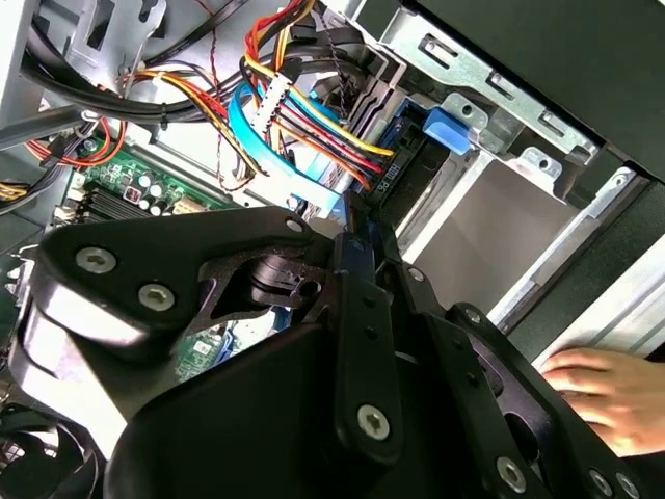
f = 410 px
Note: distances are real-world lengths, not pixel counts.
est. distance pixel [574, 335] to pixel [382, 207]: 317 millimetres
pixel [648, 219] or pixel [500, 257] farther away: pixel [500, 257]
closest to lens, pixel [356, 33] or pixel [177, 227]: pixel [177, 227]
